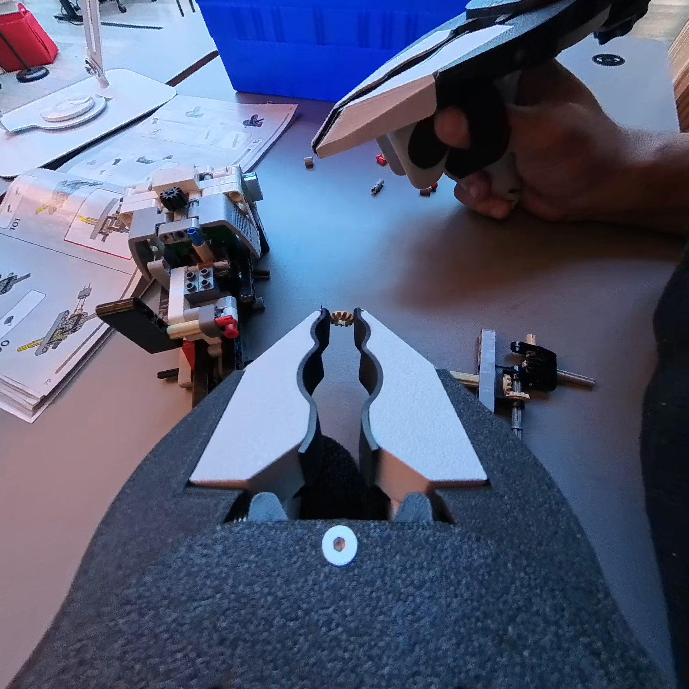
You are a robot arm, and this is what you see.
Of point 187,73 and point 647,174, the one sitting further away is point 187,73.
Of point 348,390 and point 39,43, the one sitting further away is point 39,43.
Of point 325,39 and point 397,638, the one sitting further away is point 325,39.
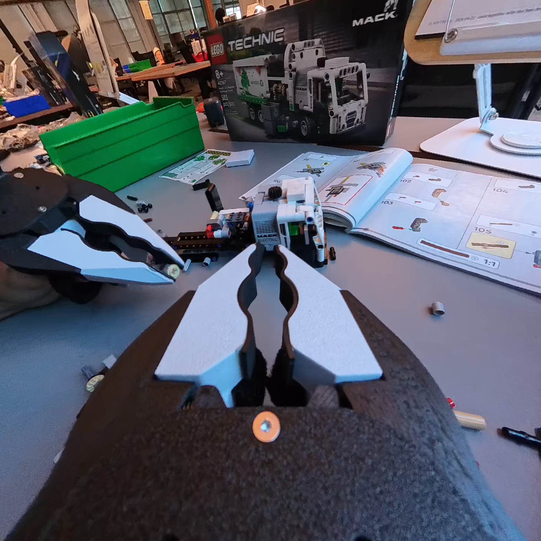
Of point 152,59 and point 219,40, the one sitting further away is point 152,59.
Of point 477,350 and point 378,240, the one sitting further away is point 378,240.
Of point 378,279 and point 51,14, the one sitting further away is point 51,14.
